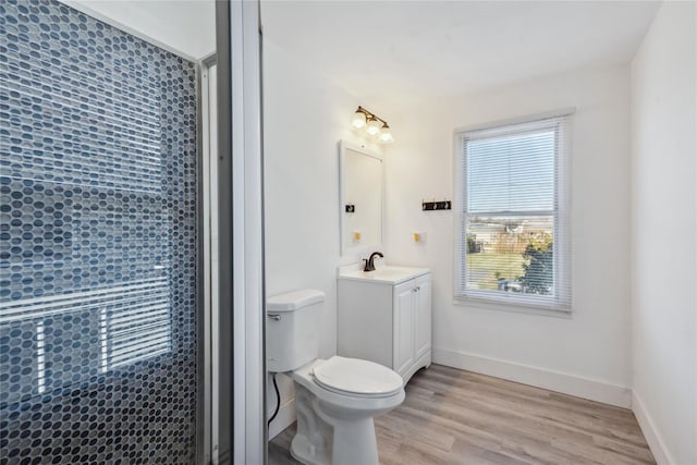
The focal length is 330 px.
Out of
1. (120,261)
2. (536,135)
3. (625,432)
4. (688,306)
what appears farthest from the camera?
(536,135)

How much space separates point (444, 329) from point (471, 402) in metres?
0.69

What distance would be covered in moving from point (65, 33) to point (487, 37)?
80.9 inches

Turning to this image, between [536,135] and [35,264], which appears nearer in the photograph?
[35,264]

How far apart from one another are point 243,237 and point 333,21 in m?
1.59

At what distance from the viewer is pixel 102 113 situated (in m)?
0.71

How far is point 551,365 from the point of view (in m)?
2.51

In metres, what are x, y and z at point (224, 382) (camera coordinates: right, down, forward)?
(-0.27, 0.32, 0.72)

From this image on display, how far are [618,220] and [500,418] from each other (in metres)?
1.55

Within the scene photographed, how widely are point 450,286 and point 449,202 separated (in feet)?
2.41

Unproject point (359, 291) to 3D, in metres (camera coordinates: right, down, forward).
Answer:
(0.08, 0.43, 2.46)

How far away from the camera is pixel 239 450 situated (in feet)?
2.31

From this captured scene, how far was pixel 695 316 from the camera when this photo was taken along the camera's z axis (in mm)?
1309

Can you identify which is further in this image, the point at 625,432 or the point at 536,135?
the point at 536,135

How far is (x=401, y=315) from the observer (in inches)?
94.1

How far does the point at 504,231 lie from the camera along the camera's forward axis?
2688 millimetres

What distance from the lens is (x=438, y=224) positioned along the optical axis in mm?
2945

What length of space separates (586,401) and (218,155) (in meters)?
2.87

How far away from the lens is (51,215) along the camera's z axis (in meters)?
0.64

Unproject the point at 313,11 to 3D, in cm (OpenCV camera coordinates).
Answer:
(-18, -114, 172)

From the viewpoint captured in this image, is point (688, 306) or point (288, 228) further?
point (288, 228)

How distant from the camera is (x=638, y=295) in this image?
2088 millimetres

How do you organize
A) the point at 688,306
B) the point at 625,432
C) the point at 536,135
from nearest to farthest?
the point at 688,306 < the point at 625,432 < the point at 536,135
